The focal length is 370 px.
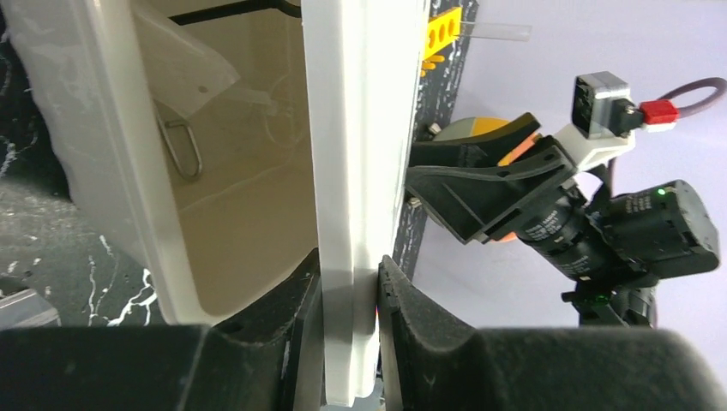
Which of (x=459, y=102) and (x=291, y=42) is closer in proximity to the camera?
(x=291, y=42)

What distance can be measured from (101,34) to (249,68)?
22.6cm

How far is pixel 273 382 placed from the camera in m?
0.06

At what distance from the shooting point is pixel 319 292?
105 millimetres

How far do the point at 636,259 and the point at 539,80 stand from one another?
652 millimetres

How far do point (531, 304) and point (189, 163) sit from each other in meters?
0.83

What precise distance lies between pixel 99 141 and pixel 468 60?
875 mm

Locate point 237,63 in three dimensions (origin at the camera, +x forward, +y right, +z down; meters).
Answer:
(0.314, -0.101, -0.124)

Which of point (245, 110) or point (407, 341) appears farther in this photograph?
point (245, 110)

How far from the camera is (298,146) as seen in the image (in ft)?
1.17

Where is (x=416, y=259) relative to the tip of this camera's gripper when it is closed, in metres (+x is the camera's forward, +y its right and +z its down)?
(0.810, 0.156, 0.111)

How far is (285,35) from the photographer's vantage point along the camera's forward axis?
12.86 inches

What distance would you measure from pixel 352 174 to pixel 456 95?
84.9 centimetres

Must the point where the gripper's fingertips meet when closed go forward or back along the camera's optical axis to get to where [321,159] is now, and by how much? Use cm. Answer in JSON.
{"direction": "back", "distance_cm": 5.7}

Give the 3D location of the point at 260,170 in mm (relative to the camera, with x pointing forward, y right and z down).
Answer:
(345, -90, -36)

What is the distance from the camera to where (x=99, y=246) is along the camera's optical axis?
263 mm

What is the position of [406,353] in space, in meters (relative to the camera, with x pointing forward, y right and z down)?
(0.063, 0.009, 0.025)

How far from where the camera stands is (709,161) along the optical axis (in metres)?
0.70

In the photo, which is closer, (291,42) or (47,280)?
(47,280)

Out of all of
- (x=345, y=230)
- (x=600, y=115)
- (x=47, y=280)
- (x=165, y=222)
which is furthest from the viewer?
(x=600, y=115)

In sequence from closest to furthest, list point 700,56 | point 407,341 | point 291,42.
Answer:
point 407,341 → point 291,42 → point 700,56

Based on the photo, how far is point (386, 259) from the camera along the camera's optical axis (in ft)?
0.41

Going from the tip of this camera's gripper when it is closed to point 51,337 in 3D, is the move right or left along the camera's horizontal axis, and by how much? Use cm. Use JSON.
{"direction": "left", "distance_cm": 2.5}

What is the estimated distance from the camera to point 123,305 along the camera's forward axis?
0.957ft

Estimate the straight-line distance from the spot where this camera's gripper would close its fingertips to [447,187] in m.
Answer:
0.17

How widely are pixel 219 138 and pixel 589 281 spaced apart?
1.161ft

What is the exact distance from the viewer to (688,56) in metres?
0.70
